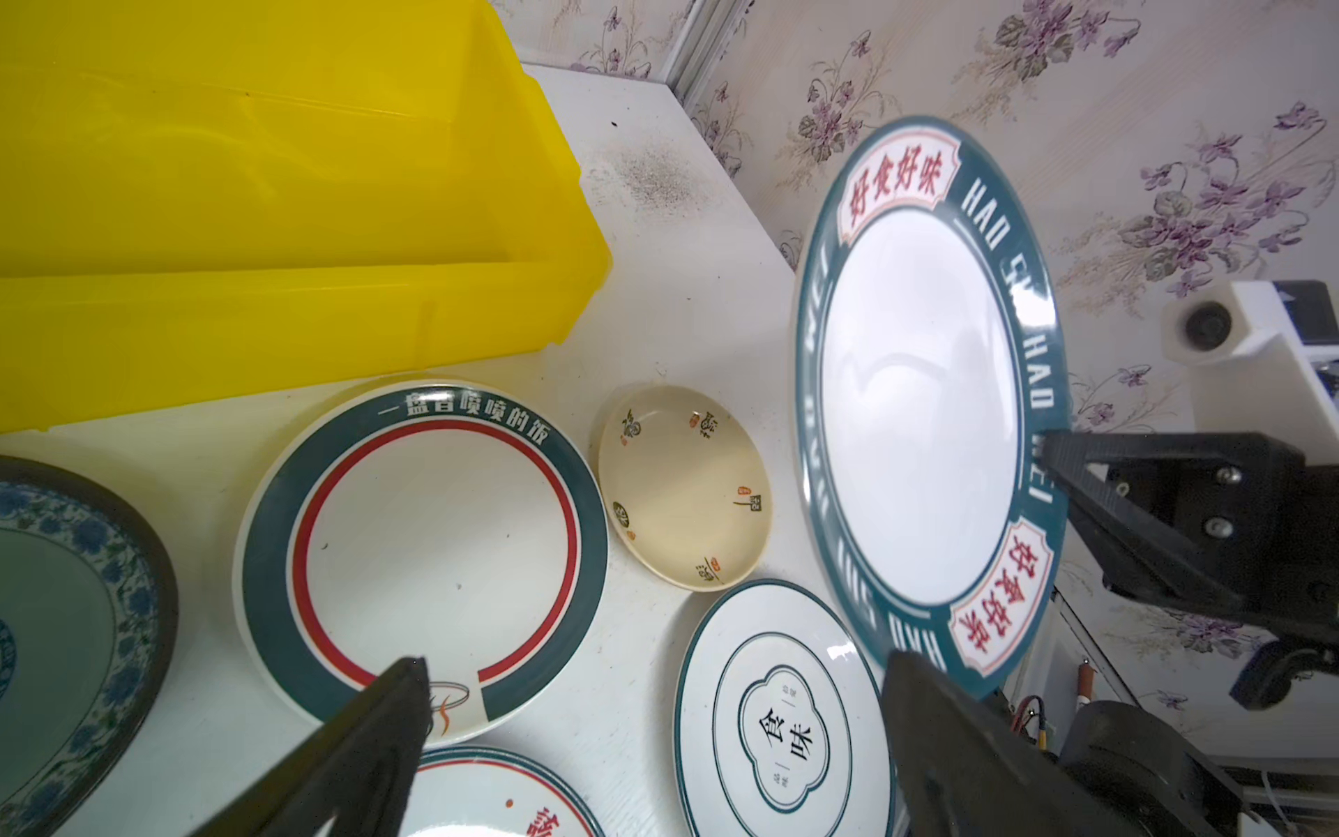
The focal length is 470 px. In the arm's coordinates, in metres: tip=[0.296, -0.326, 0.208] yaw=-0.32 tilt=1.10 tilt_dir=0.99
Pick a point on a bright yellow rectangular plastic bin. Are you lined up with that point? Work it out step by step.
Bright yellow rectangular plastic bin: at (295, 204)
Where the gripper would land if lowered straight down: (486, 716)
Error right in the picture ≈ -0.171 m
Error up in the picture ≈ 0.264 m
Picture right, in the arm's axes = (cos(yaw), sin(yaw)) = (cos(-0.32), sin(-0.32)) = (0.949, -0.315)
Picture up, in the arm's axes = (-sin(yaw), cos(yaw)) = (0.315, 0.949)
Move = error right × picture right + error up × picture up = -0.171 × (0.949, -0.315) + 0.264 × (0.315, 0.949) = (-0.079, 0.304) m
Target = tip + move = (0.296, -0.326) + (-0.079, 0.304) = (0.217, -0.022) m
Distance to move = √((-0.079)² + 0.304²) = 0.314 m
Lined up (within 0.02 m)? 0.314 ≥ 0.02, so no
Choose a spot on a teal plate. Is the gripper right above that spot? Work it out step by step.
Teal plate: at (118, 658)
Where the gripper would land if lowered straight down: (486, 716)
Error right in the picture ≈ -0.143 m
Error up in the picture ≈ 0.018 m
Picture right, in the arm's axes = (cos(yaw), sin(yaw)) = (cos(-0.32), sin(-0.32)) = (0.949, -0.315)
Picture up, in the arm's axes = (-sin(yaw), cos(yaw)) = (0.315, 0.949)
Move = error right × picture right + error up × picture up = -0.143 × (0.949, -0.315) + 0.018 × (0.315, 0.949) = (-0.130, 0.062) m
Target = tip + move = (0.296, -0.326) + (-0.130, 0.062) = (0.166, -0.264) m
Distance to move = √((-0.130)² + 0.062²) = 0.144 m
Lined up (within 0.02 m)? 0.144 ≥ 0.02, so no
